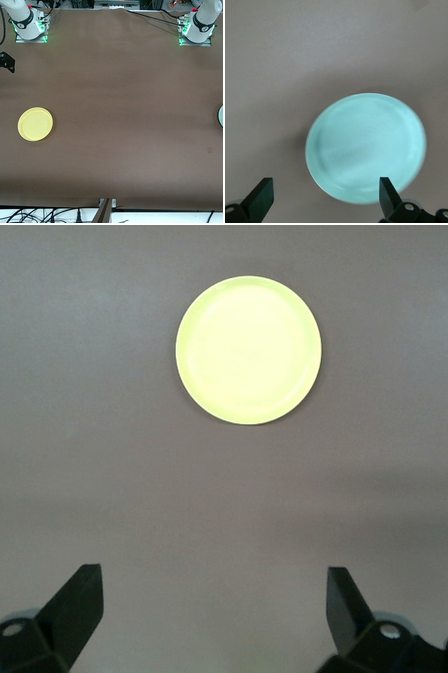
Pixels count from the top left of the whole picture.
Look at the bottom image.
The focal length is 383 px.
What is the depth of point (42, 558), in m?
0.56
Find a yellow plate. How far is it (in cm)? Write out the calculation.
Location: (247, 349)
Edges: (248, 276), (248, 424)
Size in pixels = 424 - 276 = 148 px
True size ≈ 18.6 cm
Depth = focal length * true size / size in pixels = 383 * 18.6 / 148 = 48.1 cm
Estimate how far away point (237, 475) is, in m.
0.53
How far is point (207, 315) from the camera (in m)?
0.49
